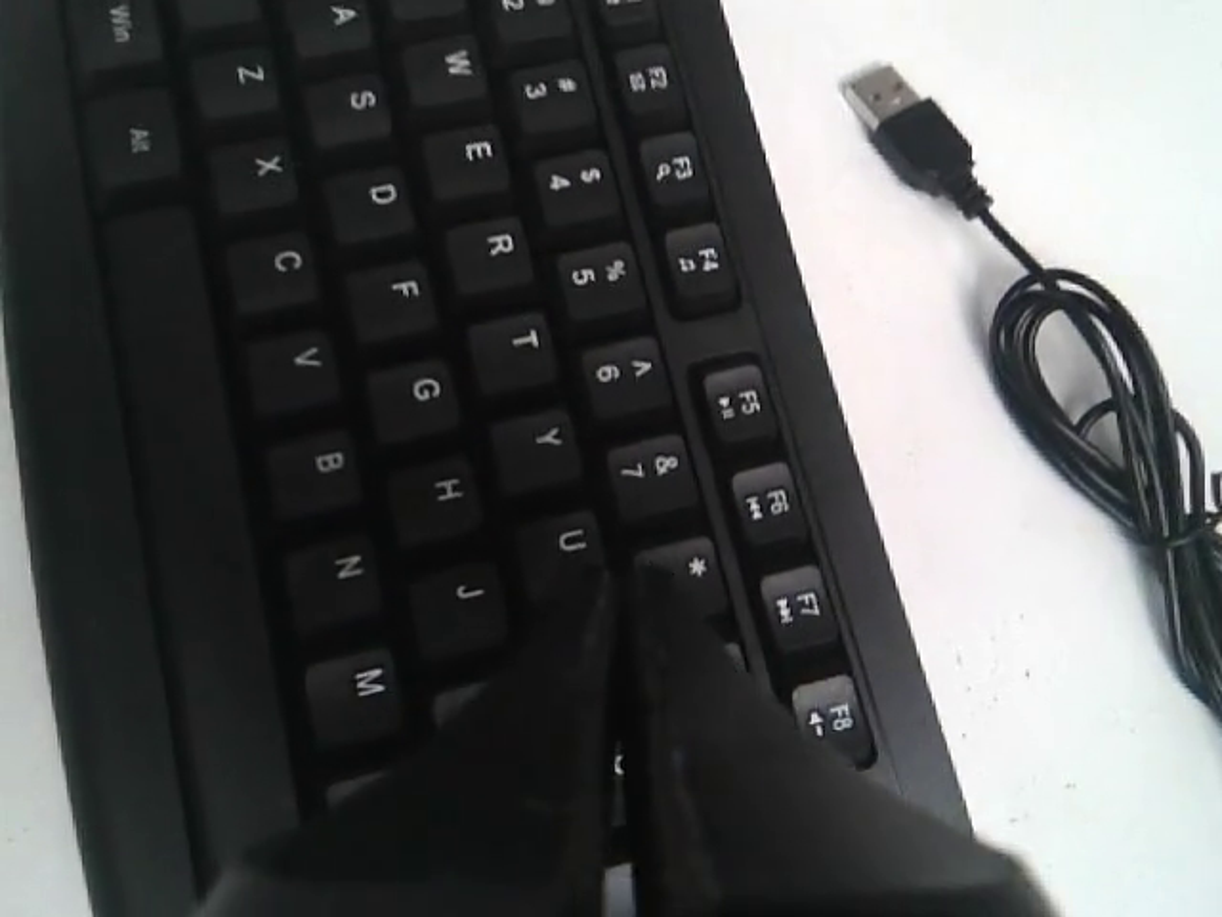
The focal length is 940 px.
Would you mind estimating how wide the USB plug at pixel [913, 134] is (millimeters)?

16mm

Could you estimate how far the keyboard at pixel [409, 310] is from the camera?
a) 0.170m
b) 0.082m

a

